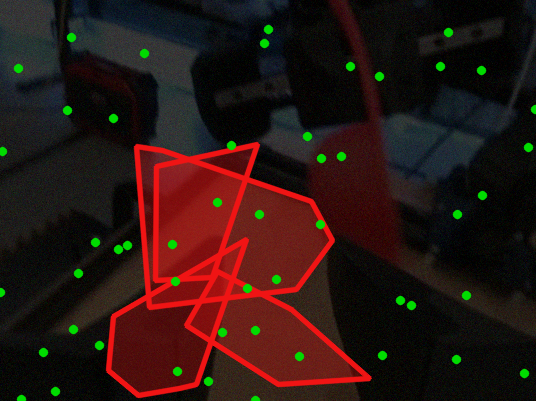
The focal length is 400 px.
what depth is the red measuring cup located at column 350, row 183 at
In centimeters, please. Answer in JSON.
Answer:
{"estimate_cm": 15.3}
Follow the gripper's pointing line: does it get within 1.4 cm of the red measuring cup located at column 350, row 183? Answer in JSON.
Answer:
{"estimate": false}
